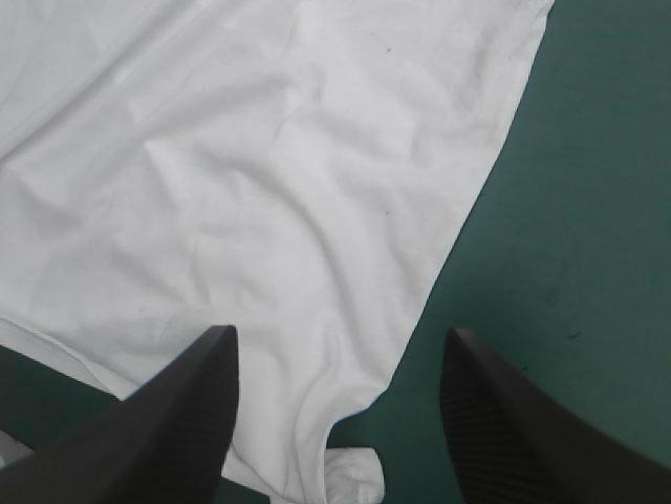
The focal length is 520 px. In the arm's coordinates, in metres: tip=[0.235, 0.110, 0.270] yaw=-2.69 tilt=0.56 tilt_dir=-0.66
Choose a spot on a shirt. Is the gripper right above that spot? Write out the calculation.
Shirt: pixel (263, 158)
Where the gripper would land: (421, 326)
Gap right in the picture: about -0.102 m
Gap up in the picture: about 0.106 m
Picture right, in the arm's axes = (cos(yaw), sin(yaw)) = (cos(-2.69), sin(-2.69)) = (-0.900, -0.436)
Picture up, in the arm's axes = (-sin(yaw), cos(yaw)) = (0.436, -0.900)
Move = gap right * picture right + gap up * picture up = -0.102 * (-0.900, -0.436) + 0.106 * (0.436, -0.900) = (0.138, -0.051) m
Target = tip + move = (0.235, 0.110) + (0.138, -0.051) = (0.373, 0.059) m
Distance to move = sqrt(0.138^2 + (-0.051)^2) = 0.147 m
Lined up (within 0.02 m)? 0.147 >= 0.02, so no
